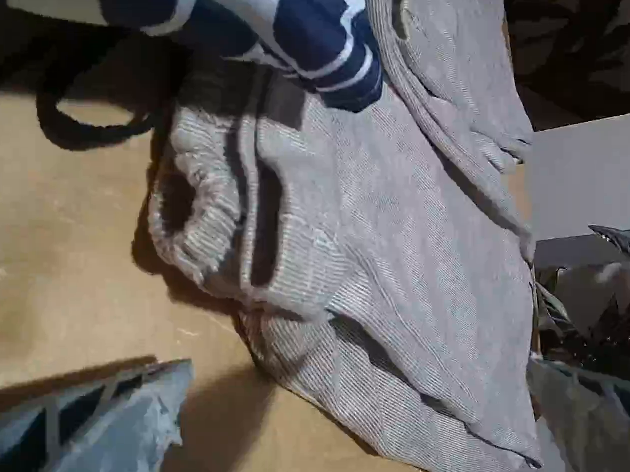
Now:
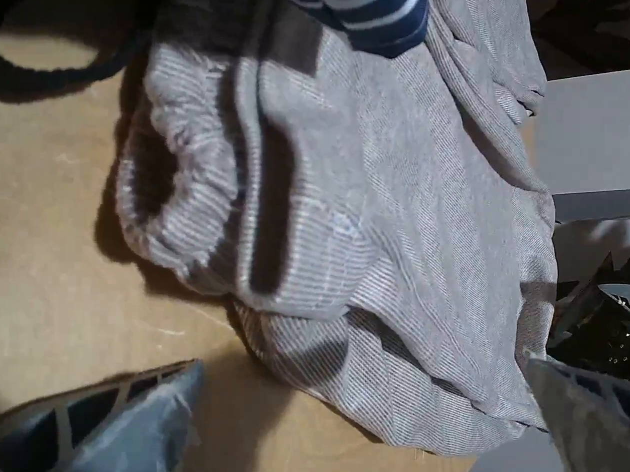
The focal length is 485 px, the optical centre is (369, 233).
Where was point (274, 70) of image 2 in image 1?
[268, 126]
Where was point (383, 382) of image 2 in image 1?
[373, 393]
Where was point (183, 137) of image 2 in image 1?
[200, 174]
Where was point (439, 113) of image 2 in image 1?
[419, 160]
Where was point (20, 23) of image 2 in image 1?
[80, 92]
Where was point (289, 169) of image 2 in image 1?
[278, 195]
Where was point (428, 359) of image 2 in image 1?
[413, 372]
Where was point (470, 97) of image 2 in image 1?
[449, 146]
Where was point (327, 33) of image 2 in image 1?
[308, 97]
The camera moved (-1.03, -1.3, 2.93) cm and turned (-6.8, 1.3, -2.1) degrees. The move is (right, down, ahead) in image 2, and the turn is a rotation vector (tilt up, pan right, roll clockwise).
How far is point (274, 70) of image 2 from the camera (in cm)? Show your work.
In image 1: (268, 126)
Lens distortion: small
With the camera's turn undone = (268, 126) rotated by (6.8, -1.3, 2.1) degrees = (258, 59)
Shift in x = 258 − 274 = -16 px
Pixels from centre = 258 − 369 = -111 px
Depth = (focal length × move right − pixels from centre × move ahead) ÷ shift = (485 × (-1.03) − (-111) × 2.93) ÷ (-16) = (-499.55 − (-325.23)) ÷ (-16) = -174.32 ÷ (-16) = 10.9 cm
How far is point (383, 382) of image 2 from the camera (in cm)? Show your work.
In image 1: (373, 393)
Lens distortion: small
With the camera's turn undone = (373, 393) rotated by (6.8, -1.3, 2.1) degrees = (357, 331)
Shift in y = 331 − 382 = -51 px
Pixels from centre = 331 − 233 = 98 px
Depth = (focal length × move down − pixels from centre × move ahead) ÷ shift = (485 × (-1.3) − 98 × 2.93) ÷ (-51) = (-630.5 − 287.14) ÷ (-51) = -917.64 ÷ (-51) = 18.0 cm
